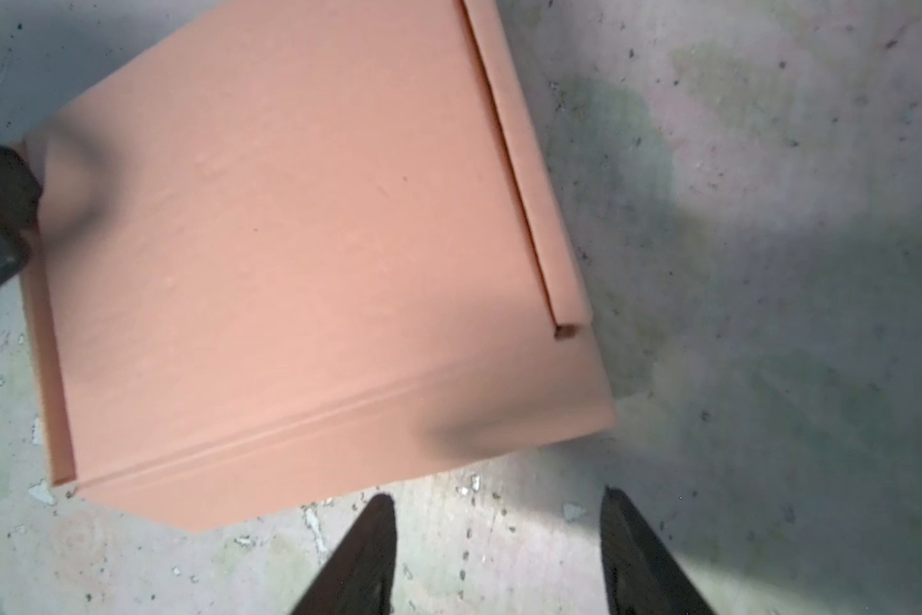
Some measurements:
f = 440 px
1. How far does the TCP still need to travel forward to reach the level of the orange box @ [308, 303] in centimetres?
2.6
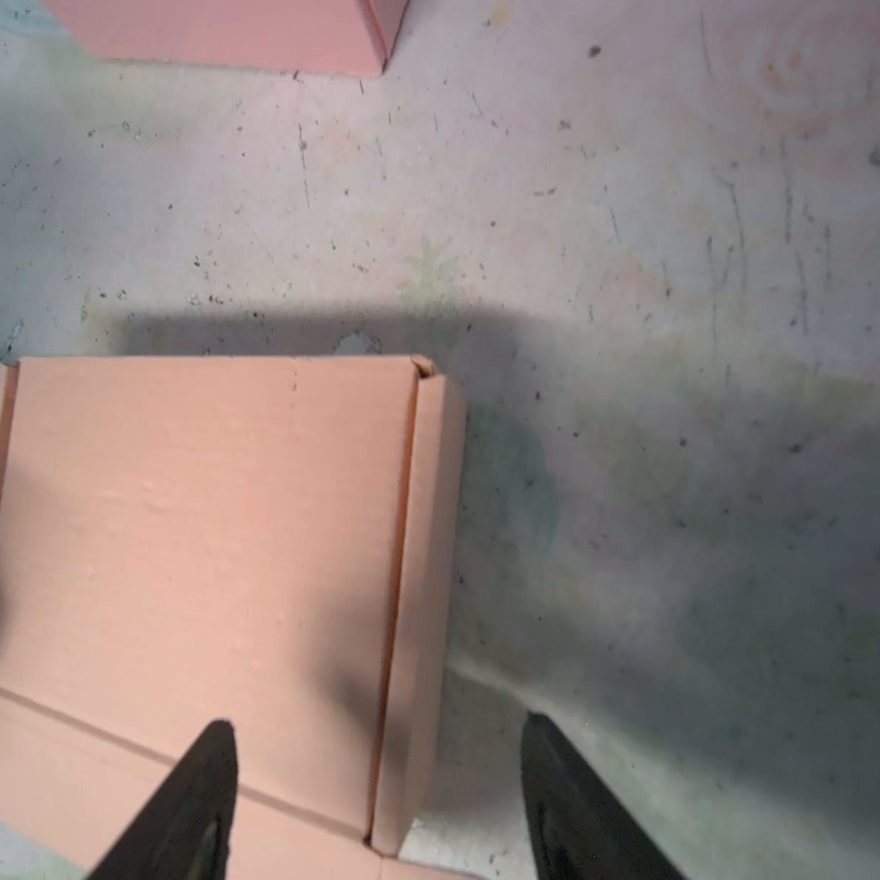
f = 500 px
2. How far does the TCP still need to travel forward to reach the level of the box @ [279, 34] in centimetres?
15.0
